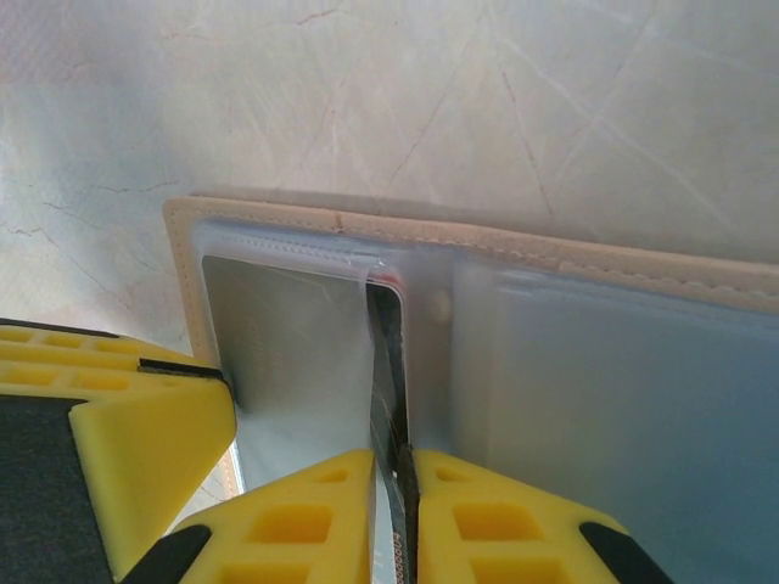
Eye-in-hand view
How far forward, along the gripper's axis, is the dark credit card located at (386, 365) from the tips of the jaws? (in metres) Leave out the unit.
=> 0.009
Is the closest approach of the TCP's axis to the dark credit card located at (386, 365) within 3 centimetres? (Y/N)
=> Y
